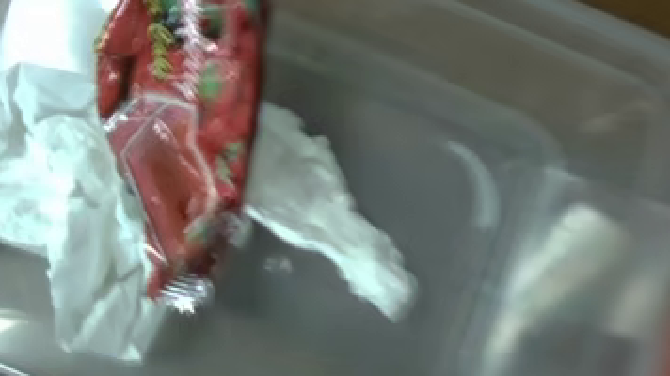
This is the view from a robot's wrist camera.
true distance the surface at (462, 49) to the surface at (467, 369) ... 0.126 meters
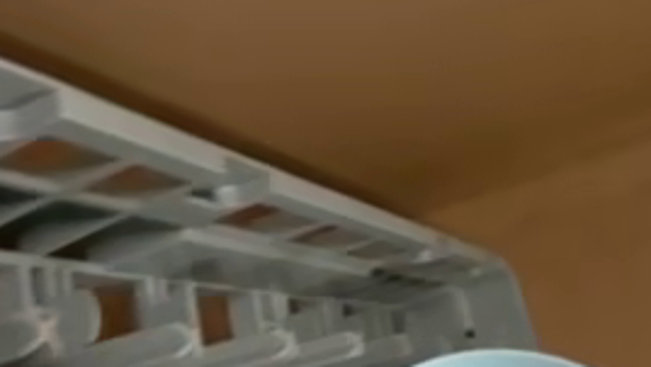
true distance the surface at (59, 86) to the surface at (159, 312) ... 0.143 meters
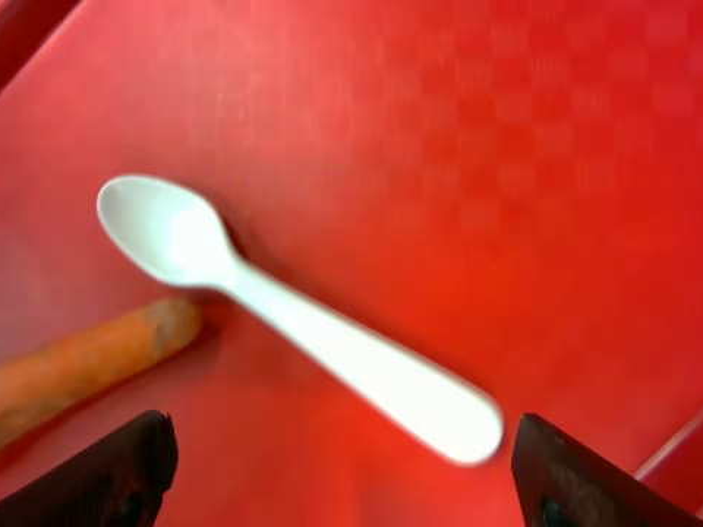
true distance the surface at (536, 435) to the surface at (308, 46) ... 0.155 meters
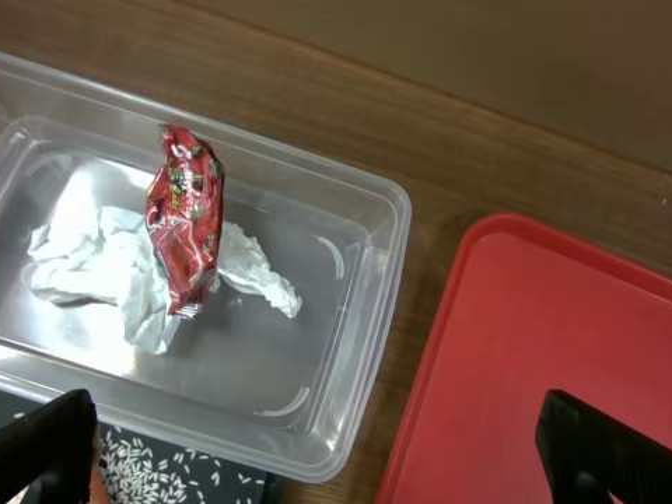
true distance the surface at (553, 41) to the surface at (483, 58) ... 0.055 meters
